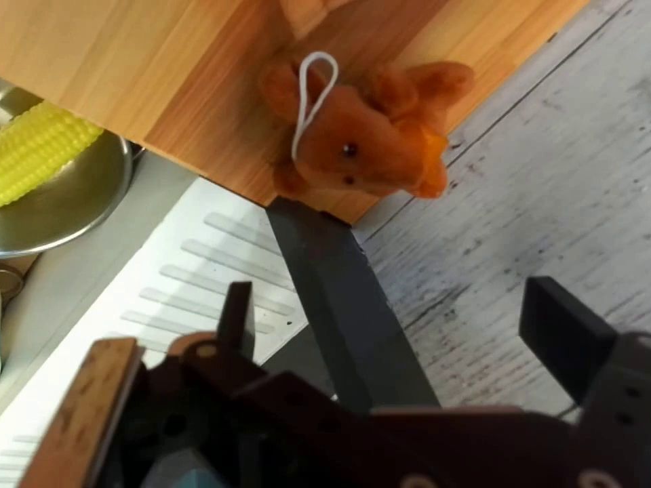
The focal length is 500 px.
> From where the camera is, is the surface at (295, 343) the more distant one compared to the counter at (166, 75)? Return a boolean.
true
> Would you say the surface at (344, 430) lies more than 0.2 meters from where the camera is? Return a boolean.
false
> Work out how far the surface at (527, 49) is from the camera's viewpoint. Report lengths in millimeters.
200 millimeters
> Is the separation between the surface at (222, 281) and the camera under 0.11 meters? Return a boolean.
false
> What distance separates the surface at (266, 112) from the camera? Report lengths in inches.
7.4 inches
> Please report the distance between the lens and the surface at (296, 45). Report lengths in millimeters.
172 millimeters
